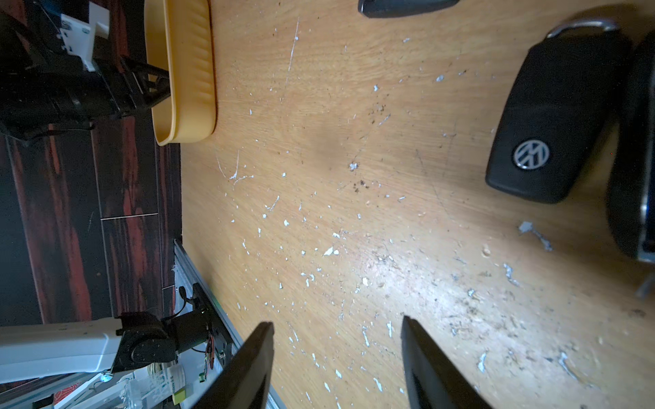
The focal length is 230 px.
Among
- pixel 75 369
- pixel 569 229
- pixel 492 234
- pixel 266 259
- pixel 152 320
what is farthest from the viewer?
pixel 152 320

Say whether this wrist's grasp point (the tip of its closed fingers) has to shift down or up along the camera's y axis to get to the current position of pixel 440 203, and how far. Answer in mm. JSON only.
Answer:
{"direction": "up", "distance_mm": 50}

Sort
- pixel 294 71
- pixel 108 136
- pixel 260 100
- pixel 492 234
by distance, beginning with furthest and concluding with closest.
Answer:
pixel 108 136
pixel 260 100
pixel 294 71
pixel 492 234

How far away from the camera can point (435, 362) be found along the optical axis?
7.2 cm

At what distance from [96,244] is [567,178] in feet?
2.72

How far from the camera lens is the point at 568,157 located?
9.3 centimetres

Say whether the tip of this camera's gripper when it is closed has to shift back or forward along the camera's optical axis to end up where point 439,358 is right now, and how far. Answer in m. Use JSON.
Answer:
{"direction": "back", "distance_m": 0.022}

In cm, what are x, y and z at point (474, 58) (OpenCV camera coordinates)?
(7.9, -7.4, 12.6)

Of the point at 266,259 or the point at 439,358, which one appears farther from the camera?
the point at 266,259

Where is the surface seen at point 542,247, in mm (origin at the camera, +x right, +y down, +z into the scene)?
(104, 21, 113)

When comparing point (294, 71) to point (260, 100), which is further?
point (260, 100)

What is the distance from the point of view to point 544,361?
0.380 ft

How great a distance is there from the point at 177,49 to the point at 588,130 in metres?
0.44

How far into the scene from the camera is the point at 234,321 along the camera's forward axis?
1.340 feet

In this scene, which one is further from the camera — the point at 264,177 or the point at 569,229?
the point at 264,177

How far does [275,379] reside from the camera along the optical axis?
31.9 cm

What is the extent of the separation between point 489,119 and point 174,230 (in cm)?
79.1

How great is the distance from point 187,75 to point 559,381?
0.48 m

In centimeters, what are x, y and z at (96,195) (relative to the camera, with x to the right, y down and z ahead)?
(-55.5, -1.6, 54.0)

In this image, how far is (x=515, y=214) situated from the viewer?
0.391ft

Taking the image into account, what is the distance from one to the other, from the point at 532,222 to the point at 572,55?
0.225 ft

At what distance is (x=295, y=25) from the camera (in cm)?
22.9

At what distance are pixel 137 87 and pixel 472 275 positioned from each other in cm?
46.5

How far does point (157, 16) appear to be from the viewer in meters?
0.41

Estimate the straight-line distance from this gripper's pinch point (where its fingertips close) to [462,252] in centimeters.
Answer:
9.2

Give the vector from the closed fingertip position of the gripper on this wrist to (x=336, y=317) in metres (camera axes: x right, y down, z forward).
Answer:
(0.004, 0.053, 0.126)

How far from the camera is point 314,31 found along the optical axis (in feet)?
0.69
